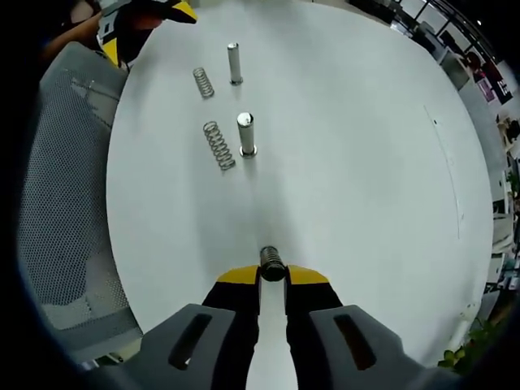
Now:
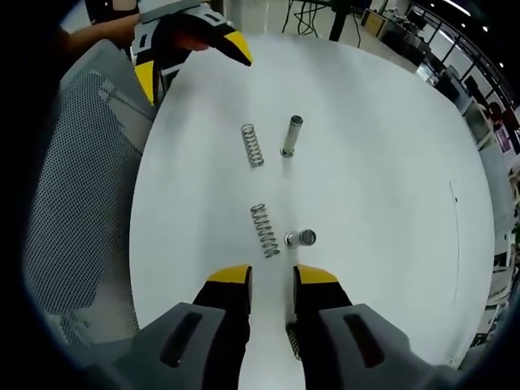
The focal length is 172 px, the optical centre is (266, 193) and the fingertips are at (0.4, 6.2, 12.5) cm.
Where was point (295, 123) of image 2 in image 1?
[231, 47]
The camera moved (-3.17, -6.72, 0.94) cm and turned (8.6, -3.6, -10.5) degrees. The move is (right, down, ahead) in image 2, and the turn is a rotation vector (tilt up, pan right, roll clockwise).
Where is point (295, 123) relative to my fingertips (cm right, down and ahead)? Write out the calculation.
In image 1: (231, 47)
Lens distortion: too large to triangulate
Estimated depth ≈ 13.7 cm
Right of the camera ≈ 2.4 cm
Down from the camera ≈ -5.9 cm
Offset = (right, down, depth) - fingertips = (2.4, -5.9, 13.7) - (0.4, 6.2, 12.5) = (2.0, -12.1, 1.2) cm
Between the fingers? no
